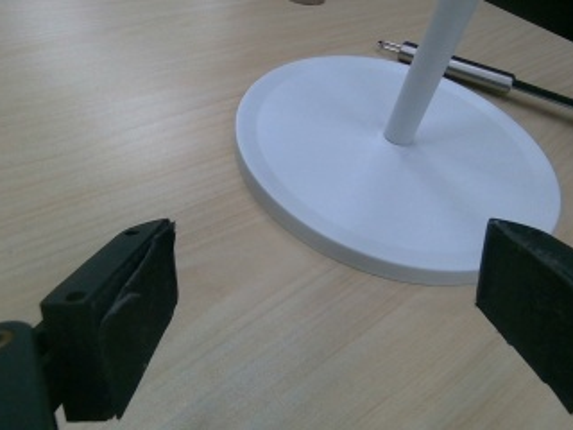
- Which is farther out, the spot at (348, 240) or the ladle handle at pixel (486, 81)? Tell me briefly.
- I'd go with the ladle handle at pixel (486, 81).
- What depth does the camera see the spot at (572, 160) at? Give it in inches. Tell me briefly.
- The depth is 11.2 in.
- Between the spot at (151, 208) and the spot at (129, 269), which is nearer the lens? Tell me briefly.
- The spot at (129, 269) is nearer the lens.
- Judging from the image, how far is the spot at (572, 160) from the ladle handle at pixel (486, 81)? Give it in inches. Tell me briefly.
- 3.8 in
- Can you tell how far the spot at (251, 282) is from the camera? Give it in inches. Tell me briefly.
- Somewhere near 7.1 in.
